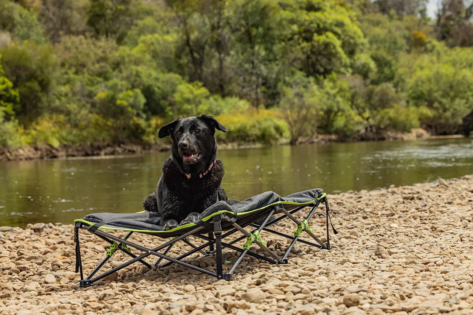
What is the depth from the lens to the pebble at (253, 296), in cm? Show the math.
Opposite edges: (240, 297), (266, 296)
Physical size across the line of sight: about 17.1 cm
Size in pixels = sqrt((266 - 240)^2 + (297 - 296)^2) = 26 px
Focal length: about 490 px
Depth = focal length * physical size / size in pixels = 490 * 17.1 / 26 = 322.3 cm
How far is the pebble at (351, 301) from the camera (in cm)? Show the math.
Opposite edges: (342, 300), (359, 300)
Physical size across the line of sight: about 10.8 cm
Size in pixels = 359 - 342 = 17 px
Depth = focal length * physical size / size in pixels = 490 * 10.8 / 17 = 311.3 cm
